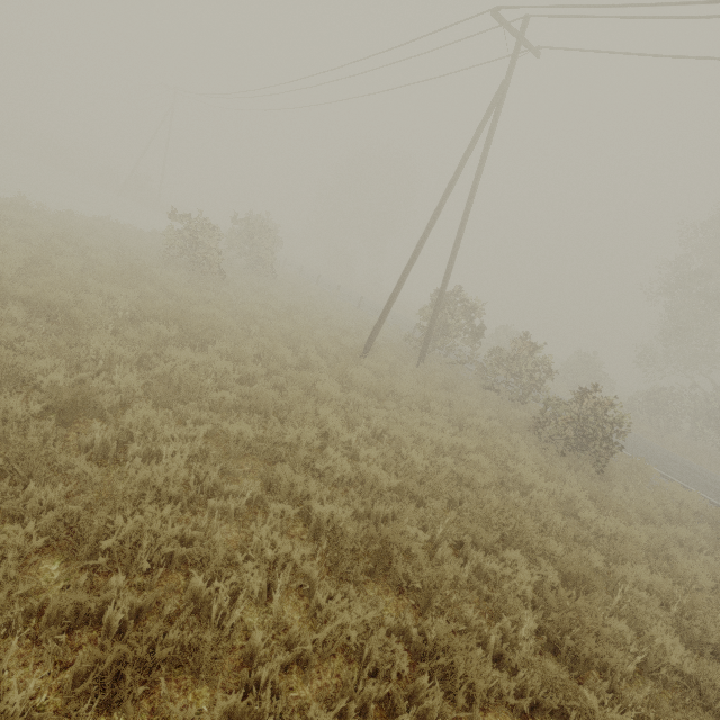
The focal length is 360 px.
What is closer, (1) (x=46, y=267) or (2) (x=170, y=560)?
(2) (x=170, y=560)

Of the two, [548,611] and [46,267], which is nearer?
[548,611]

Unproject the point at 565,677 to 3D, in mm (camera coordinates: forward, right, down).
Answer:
(3639, 2075, 3212)

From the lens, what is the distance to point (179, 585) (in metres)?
3.48

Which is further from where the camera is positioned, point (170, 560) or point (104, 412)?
point (104, 412)

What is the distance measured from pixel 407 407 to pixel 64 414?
6.87 metres

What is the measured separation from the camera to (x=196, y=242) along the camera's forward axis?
1399 cm

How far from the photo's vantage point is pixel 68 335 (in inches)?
246

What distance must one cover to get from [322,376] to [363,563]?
5.42 meters

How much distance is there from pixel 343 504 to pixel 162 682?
2.89 metres

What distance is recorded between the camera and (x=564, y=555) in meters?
6.17

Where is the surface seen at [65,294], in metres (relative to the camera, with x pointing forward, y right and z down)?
(7.33, -5.99, -1.34)

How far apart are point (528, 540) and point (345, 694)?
3926 millimetres

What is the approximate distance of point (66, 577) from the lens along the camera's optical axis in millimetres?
3082

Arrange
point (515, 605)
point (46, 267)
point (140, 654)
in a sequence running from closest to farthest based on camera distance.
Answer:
point (140, 654)
point (515, 605)
point (46, 267)

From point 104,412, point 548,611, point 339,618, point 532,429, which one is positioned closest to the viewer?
point 339,618

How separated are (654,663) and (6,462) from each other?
800cm

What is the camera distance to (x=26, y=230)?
39.0 ft

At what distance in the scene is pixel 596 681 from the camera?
4293 millimetres

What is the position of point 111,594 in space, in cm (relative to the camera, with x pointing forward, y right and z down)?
(289, -199, 188)

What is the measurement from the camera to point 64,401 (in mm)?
4453
